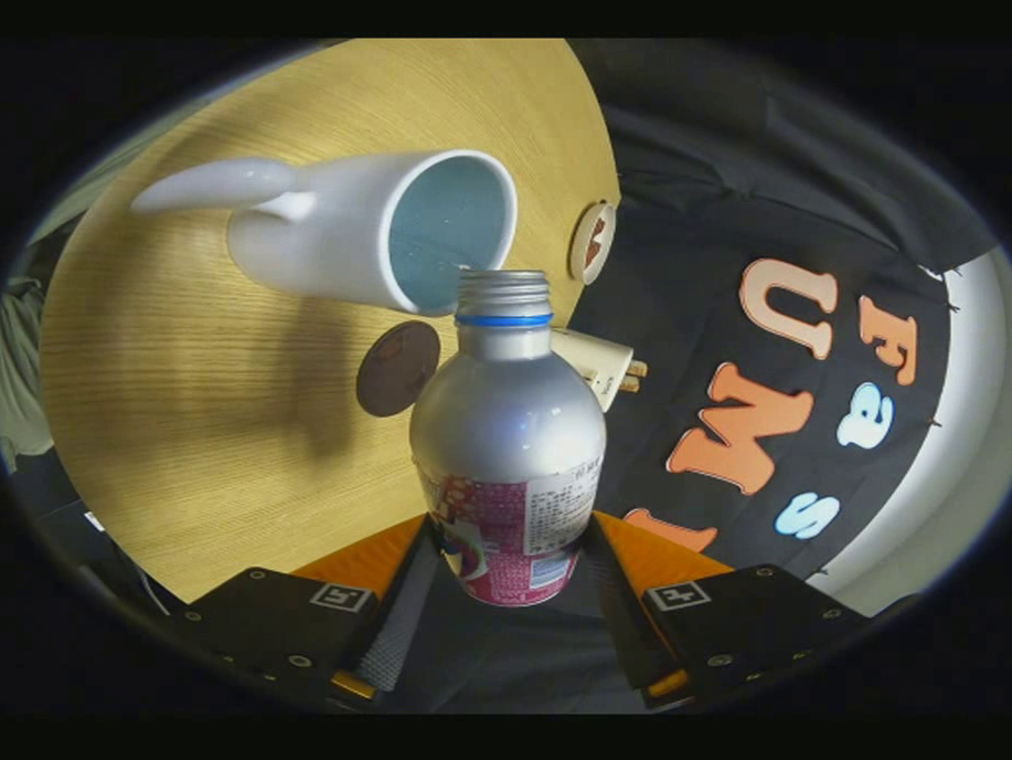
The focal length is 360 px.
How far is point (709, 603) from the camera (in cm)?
6.1
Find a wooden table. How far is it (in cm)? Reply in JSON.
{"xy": [205, 421], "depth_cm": 13.2}
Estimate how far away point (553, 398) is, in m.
0.105
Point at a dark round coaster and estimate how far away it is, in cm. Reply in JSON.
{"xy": [396, 368], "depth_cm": 27.5}
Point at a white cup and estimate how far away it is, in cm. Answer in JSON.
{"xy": [360, 232], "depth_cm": 8.8}
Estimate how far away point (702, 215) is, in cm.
74.0
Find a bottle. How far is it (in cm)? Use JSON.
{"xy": [508, 443], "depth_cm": 10.0}
